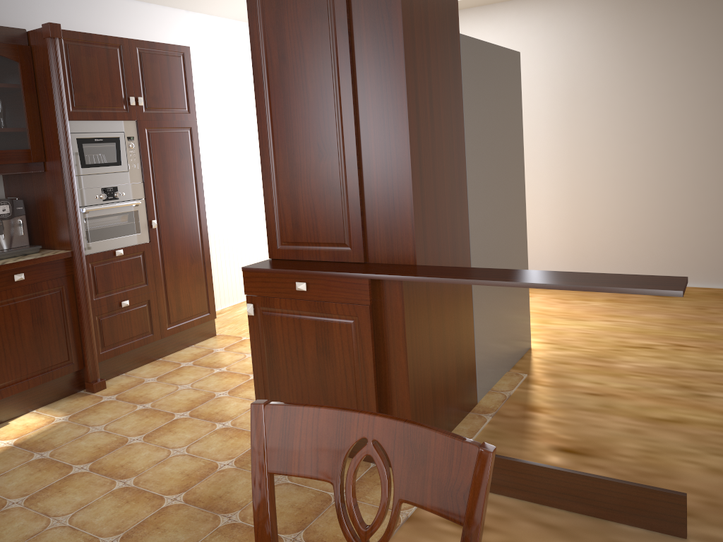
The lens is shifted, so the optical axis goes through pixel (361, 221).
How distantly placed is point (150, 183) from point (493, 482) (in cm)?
275

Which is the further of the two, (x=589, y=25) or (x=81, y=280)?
(x=589, y=25)

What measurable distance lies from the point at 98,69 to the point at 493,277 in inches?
106

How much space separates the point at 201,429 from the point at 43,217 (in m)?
1.59

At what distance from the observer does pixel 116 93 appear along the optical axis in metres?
3.73

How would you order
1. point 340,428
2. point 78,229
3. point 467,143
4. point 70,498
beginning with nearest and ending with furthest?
point 340,428 → point 70,498 → point 467,143 → point 78,229

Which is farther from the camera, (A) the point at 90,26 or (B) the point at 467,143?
(A) the point at 90,26

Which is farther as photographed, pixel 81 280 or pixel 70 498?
pixel 81 280

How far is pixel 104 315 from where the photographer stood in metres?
3.68

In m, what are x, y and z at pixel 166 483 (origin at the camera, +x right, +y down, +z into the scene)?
(-0.78, 1.04, 2.48)

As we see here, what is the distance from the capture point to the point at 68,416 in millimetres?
3216

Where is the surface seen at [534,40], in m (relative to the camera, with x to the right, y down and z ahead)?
(1.49, -1.55, 5.36)

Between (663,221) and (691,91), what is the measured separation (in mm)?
1037

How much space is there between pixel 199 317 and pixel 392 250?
7.44 ft

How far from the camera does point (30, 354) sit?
328cm

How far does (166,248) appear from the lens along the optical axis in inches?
160

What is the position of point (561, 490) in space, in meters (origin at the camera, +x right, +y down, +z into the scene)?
(0.68, 0.92, 2.13)

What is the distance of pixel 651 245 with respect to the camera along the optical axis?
5102mm

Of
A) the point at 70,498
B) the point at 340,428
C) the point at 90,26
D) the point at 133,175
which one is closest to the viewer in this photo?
the point at 340,428

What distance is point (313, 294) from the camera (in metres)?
2.50

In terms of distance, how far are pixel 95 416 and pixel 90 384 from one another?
377 mm

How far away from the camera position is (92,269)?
3.60 m

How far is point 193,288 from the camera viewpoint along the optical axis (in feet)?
14.0
